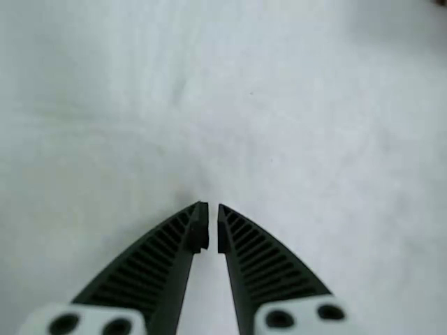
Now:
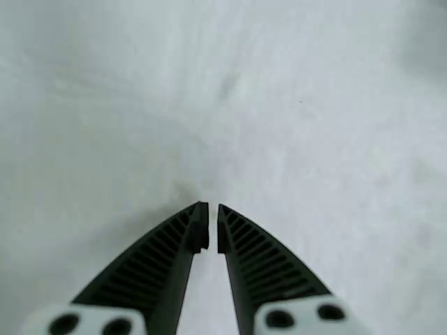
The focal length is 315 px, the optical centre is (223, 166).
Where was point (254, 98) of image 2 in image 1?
[207, 97]
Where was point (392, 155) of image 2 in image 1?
[354, 131]
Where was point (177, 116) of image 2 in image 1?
[134, 127]
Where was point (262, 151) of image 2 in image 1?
[222, 148]
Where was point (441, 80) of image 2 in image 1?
[392, 46]
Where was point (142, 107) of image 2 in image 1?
[100, 124]
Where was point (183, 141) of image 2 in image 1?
[144, 150]
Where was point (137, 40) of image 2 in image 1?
[85, 60]
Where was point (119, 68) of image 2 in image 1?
[72, 90]
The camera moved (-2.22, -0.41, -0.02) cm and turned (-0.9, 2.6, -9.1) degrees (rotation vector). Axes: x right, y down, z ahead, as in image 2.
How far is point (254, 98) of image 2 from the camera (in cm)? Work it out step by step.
In image 1: (207, 97)
Lens distortion: small
Without the rotation = (207, 97) rotated by (0.9, -2.6, 9.1) degrees = (204, 89)
Disparity in x = 204 − 254 = -50 px
Pixels from centre = 204 − 223 = -19 px
Depth = (focal length × move right − pixels from centre × move ahead) ÷ disparity = (315 × (-2.22) − (-19) × (-0.02)) ÷ (-50) = (-699.3 − 0.38) ÷ (-50) = -699.68 ÷ (-50) = 14.0 cm
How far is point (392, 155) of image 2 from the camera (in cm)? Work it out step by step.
In image 1: (354, 131)
Lens distortion: small
Without the rotation = (354, 131) rotated by (0.9, -2.6, 9.1) degrees = (342, 146)
Disparity in x = 342 − 392 = -50 px
Pixels from centre = 342 − 223 = 119 px
Depth = (focal length × move right − pixels from centre × move ahead) ÷ disparity = (315 × (-2.22) − 119 × (-0.02)) ÷ (-50) = (-699.3 − (-2.38)) ÷ (-50) = -696.92 ÷ (-50) = 13.9 cm
